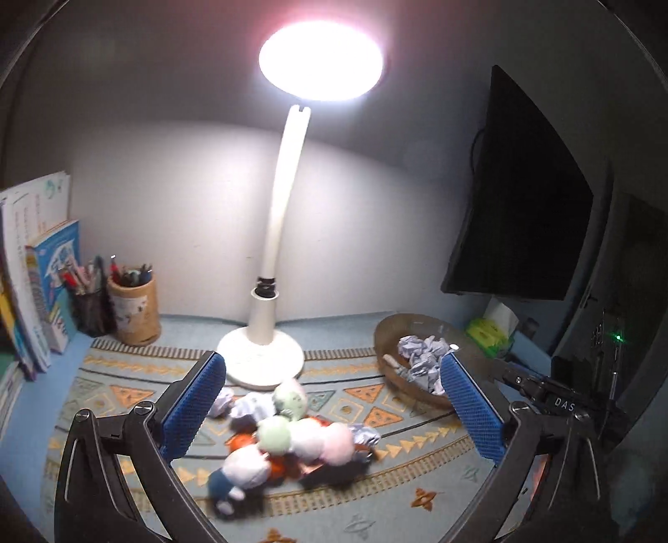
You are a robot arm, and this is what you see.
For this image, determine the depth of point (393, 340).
Approx. 560 millimeters

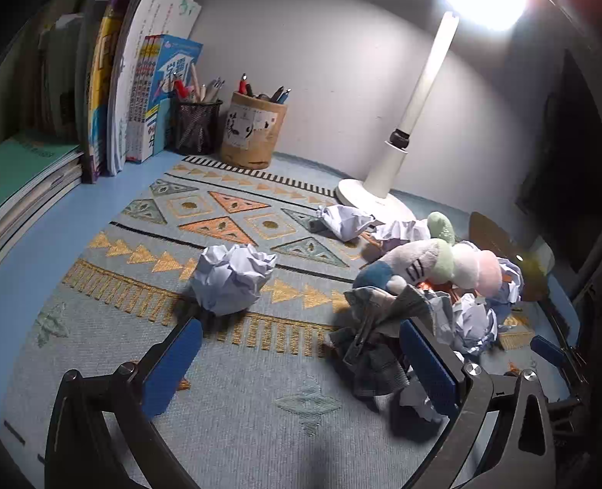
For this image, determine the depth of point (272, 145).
Approx. 381 millimeters

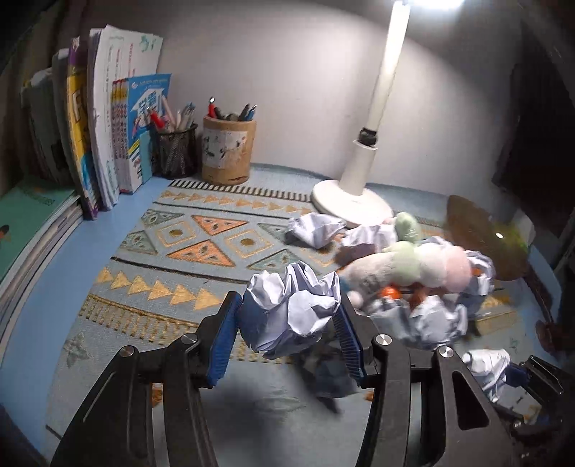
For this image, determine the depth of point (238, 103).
Approx. 376 millimeters

